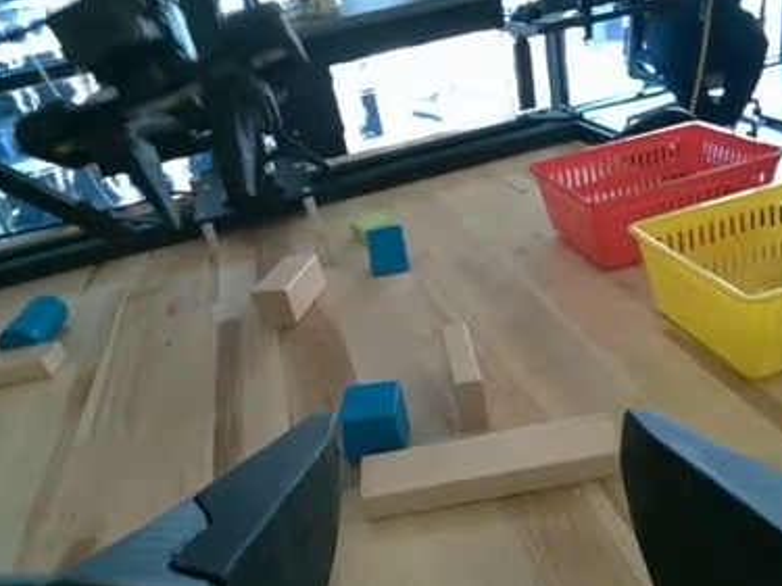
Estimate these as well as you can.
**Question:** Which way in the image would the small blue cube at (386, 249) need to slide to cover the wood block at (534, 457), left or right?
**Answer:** Right

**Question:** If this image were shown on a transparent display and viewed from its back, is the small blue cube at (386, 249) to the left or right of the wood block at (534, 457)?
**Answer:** Right

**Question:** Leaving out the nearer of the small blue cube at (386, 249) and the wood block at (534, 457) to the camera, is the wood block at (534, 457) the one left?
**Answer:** No

